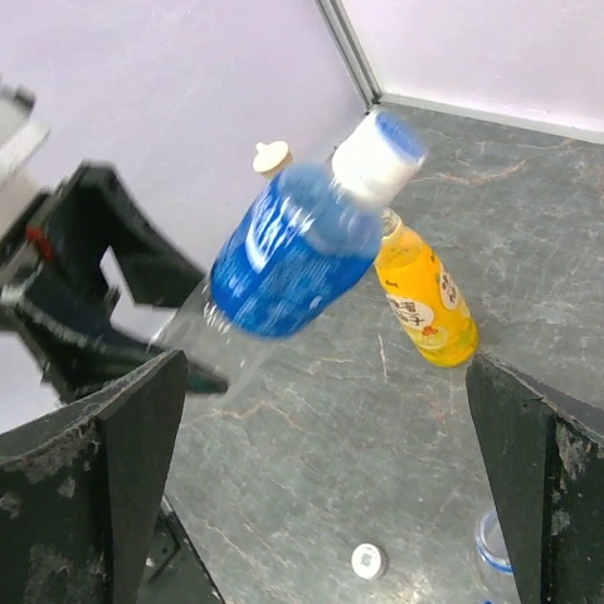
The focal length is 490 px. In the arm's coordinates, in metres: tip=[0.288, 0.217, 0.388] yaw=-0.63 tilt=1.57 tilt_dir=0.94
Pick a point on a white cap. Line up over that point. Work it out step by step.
White cap: at (383, 154)
Where the gripper would land: (523, 575)
Offset right in the picture ≈ 0.028 m (as if seen from straight overhead; perspective puts the point's pixel left of the landing spot)
Offset up in the picture ≈ 0.084 m
Picture right, in the arm's axes = (cos(yaw), sin(yaw)) = (cos(-0.63), sin(-0.63)) = (0.808, -0.589)
Picture up, in the arm's axes = (-sin(yaw), cos(yaw)) = (0.589, 0.808)
Move = offset right × picture right + offset up × picture up = 0.028 × (0.808, -0.589) + 0.084 × (0.589, 0.808) = (0.072, 0.051) m
Goal = tip + move = (0.288, 0.217) + (0.072, 0.051) = (0.360, 0.268) m
Distance to move = √(0.072² + 0.051²) = 0.088 m
Already lined up (within 0.02 m)? 0.088 ≥ 0.02, so no
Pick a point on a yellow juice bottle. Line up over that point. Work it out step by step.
Yellow juice bottle: at (428, 305)
Where the gripper would land: (523, 575)
Offset right in the picture ≈ -0.014 m
Offset up in the picture ≈ 0.208 m
Picture right, in the arm's axes = (cos(yaw), sin(yaw)) = (cos(-0.63), sin(-0.63)) = (0.808, -0.589)
Picture up, in the arm's axes = (-sin(yaw), cos(yaw)) = (0.589, 0.808)
Move = offset right × picture right + offset up × picture up = -0.014 × (0.808, -0.589) + 0.208 × (0.589, 0.808) = (0.111, 0.176) m
Goal = tip + move = (0.288, 0.217) + (0.111, 0.176) = (0.399, 0.393) m
Distance to move = √(0.111² + 0.176²) = 0.208 m
Already lined up (within 0.02 m)? 0.208 ≥ 0.02, so no
